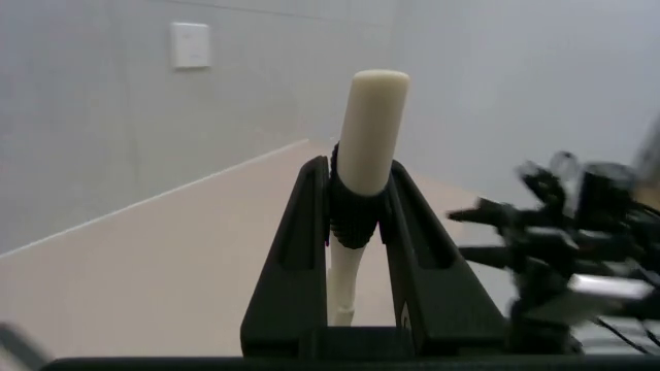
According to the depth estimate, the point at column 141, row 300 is 520 millimeters from the camera.
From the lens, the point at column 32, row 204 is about 545 millimeters away.
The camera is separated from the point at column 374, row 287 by 592 millimeters.
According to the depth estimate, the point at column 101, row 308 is 499 millimeters from the camera.
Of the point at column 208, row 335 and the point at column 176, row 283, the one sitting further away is the point at column 176, row 283.
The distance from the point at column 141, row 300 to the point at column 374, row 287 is 378 millimeters.
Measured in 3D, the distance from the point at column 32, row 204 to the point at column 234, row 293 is 361 millimeters.
